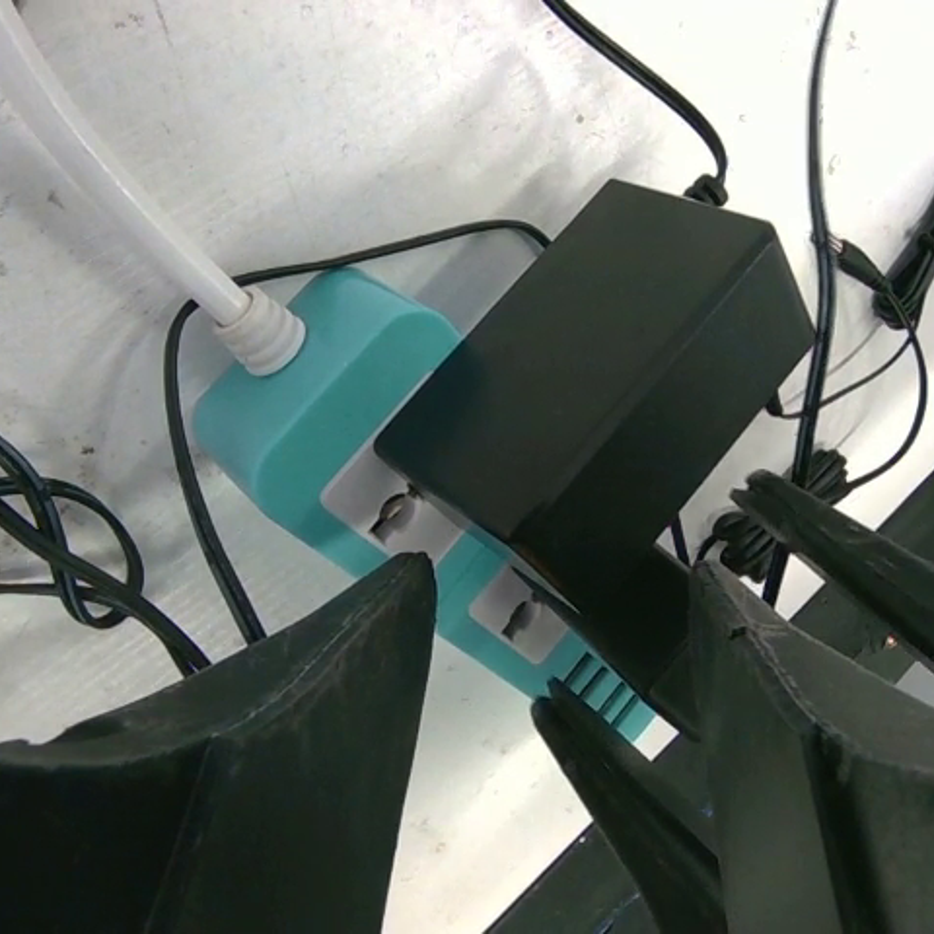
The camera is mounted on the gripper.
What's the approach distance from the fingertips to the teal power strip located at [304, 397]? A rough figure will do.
2 centimeters in the pointing direction.

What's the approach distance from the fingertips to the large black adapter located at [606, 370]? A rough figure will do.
2 centimeters in the pointing direction.

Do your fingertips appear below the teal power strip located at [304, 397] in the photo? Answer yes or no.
Yes.

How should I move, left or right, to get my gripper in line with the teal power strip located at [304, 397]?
Left, judging by the image.

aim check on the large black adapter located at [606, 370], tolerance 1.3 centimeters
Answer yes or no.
no

